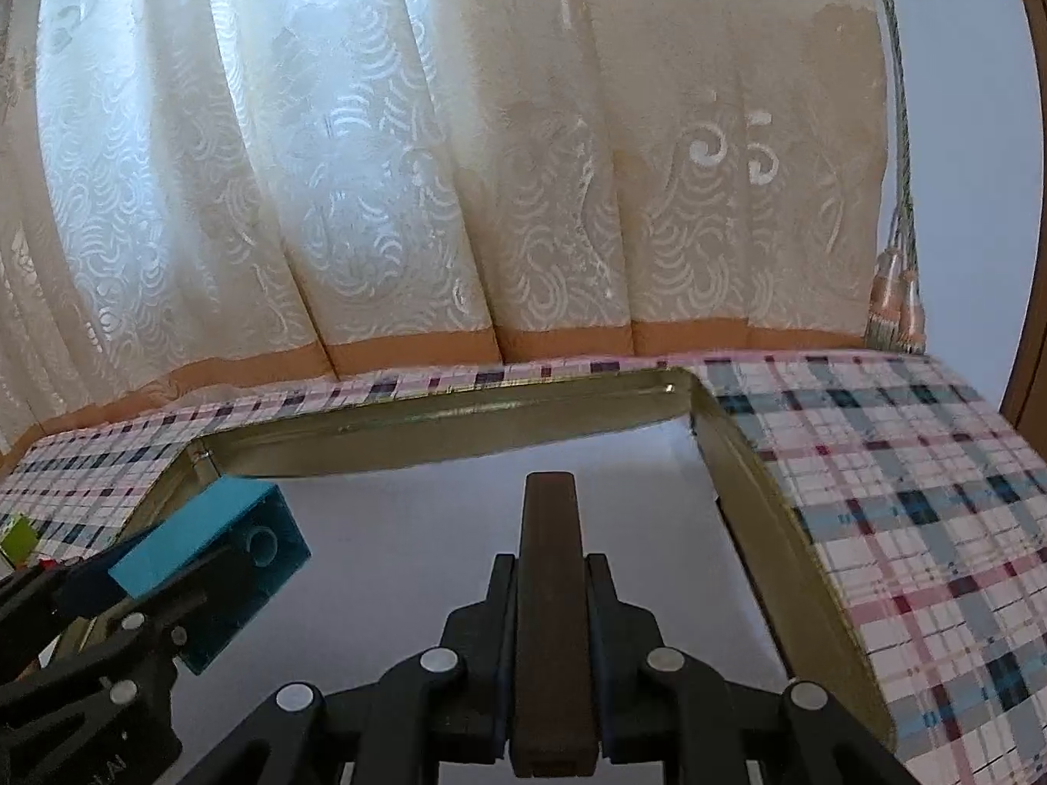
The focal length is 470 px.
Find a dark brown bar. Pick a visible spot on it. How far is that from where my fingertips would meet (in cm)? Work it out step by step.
Where the fingertips would meet: at (549, 576), depth ≈ 12.9 cm
Dark brown bar: at (555, 741), depth ≈ 6.9 cm
Ahead = object depth - fingertip depth = 6.9 - 12.9 = -6.0 cm
Right of the fingertips ≈ 0.1 cm
Down from the fingertips ≈ 1.4 cm
Distance = √(ahead² + right² + down²) = √((-6.0)² + 0.1² + 1.4²) = 6.2 cm
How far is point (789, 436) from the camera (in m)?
0.253
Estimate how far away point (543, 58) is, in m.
0.219
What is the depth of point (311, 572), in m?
0.195
